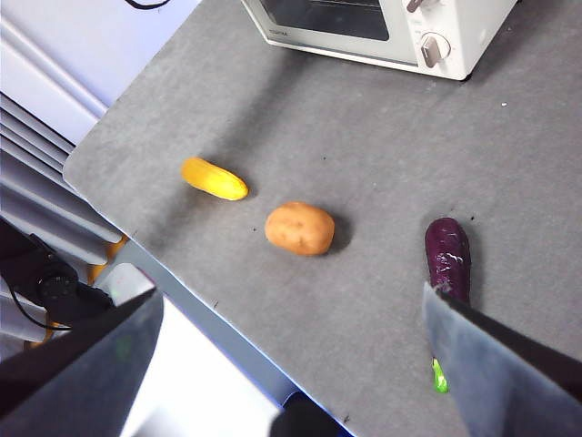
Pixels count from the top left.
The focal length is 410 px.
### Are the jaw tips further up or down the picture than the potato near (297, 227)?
Down.

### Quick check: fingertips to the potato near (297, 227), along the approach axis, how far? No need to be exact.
32 centimeters.

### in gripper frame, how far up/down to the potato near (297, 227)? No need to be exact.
11 centimeters down.

